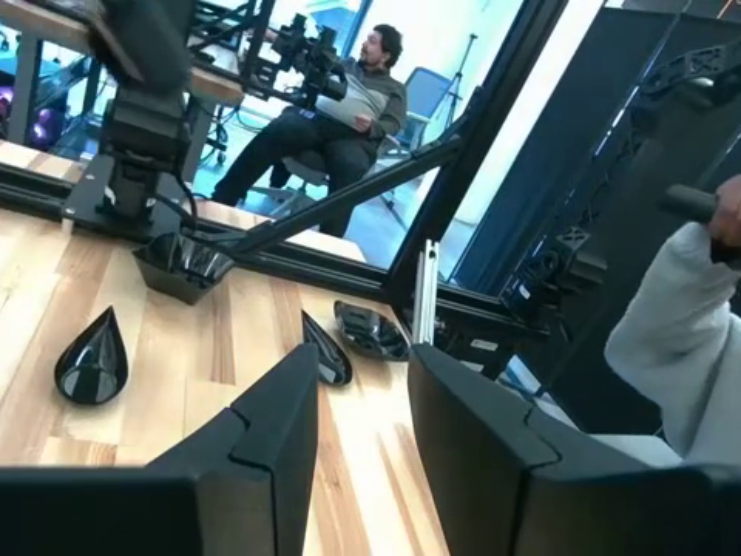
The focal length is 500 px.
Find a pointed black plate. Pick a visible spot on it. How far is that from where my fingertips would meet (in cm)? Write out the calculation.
Where the fingertips would meet: at (367, 370), depth ≈ 11.0 cm
Pointed black plate: at (93, 365), depth ≈ 37.0 cm
Ahead = object depth − fingertip depth = 37.0 − 11.0 = 26.0 cm
Right of the fingertips ≈ -17.9 cm
Down from the fingertips ≈ 4.2 cm
Distance = √(ahead² + right² + down²) = √(26.0² + (-17.9)² + 4.2²) = 31.8 cm
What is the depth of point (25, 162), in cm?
62.3
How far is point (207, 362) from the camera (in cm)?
44.8
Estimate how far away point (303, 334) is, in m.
0.520
